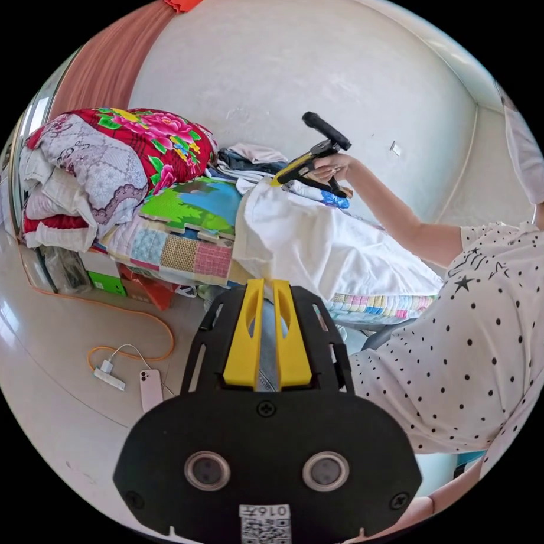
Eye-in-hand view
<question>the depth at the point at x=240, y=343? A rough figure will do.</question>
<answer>About 7 cm.</answer>
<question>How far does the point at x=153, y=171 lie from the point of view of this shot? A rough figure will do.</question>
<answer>About 37 cm.</answer>
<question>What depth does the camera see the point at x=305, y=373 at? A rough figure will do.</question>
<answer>About 6 cm.</answer>
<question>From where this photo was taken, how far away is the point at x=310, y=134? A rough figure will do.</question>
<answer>About 106 cm.</answer>
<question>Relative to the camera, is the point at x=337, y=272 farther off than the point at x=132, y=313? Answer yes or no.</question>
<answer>No.</answer>
